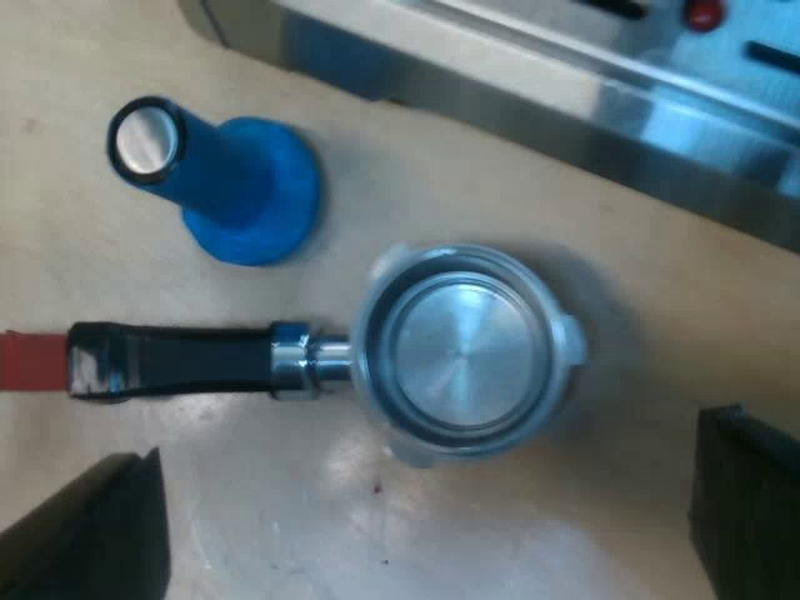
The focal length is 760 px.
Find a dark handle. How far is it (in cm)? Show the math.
Pixel: (118, 361)
Edges: (170, 328), (170, 394)
Size in pixels = 394 − 328 = 66 px
Real size ≈ 2.1 cm
Depth = focal length × real size ÷ size in pixels = 760 × 2.1 ÷ 66 = 24.2 cm
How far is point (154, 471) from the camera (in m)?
0.10
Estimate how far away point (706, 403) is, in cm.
22.7
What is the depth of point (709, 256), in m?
0.23
